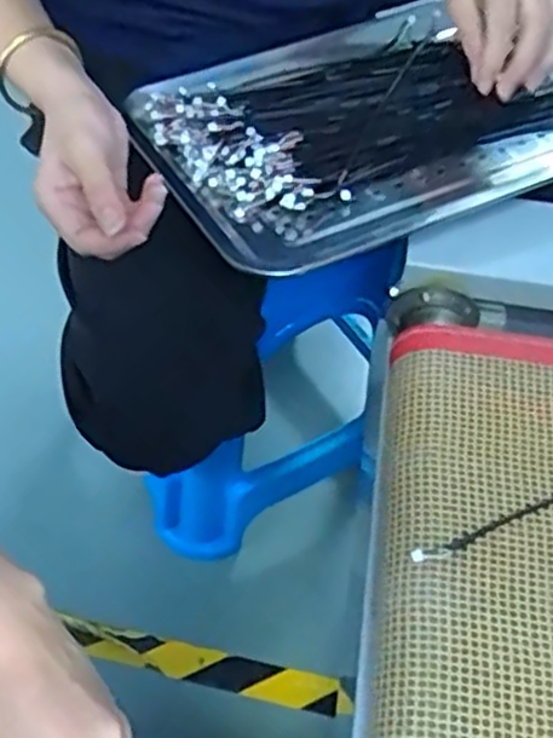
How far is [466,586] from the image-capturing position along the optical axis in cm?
46.9

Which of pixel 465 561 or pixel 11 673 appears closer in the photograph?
pixel 11 673

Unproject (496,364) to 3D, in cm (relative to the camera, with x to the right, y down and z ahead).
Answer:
(14.4, -0.2, 55.7)

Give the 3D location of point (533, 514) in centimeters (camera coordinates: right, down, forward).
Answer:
(15.0, 8.6, 49.5)

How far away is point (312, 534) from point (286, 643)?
15.5 cm

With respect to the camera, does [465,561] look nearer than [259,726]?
Yes

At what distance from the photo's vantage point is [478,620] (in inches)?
18.06

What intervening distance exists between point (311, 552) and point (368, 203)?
23.74 inches

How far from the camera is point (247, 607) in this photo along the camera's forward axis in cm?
107.4

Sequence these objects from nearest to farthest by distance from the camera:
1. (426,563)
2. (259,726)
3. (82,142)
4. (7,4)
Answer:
(426,563), (82,142), (7,4), (259,726)

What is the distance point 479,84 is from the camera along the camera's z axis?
2.153 feet

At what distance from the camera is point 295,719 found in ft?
3.17

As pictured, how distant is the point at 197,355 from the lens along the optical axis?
67.2 cm

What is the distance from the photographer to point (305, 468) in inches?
42.38

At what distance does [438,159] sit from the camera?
656 millimetres

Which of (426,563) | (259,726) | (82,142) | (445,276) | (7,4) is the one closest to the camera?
(426,563)

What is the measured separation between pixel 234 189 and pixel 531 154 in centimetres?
24.1

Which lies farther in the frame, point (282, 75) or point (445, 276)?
point (282, 75)

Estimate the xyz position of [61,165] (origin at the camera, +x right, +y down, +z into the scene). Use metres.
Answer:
(-0.140, -0.132, 0.547)

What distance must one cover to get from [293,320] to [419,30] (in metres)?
0.31

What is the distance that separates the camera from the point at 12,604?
386 millimetres

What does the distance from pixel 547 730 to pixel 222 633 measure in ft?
2.21

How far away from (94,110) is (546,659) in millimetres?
432
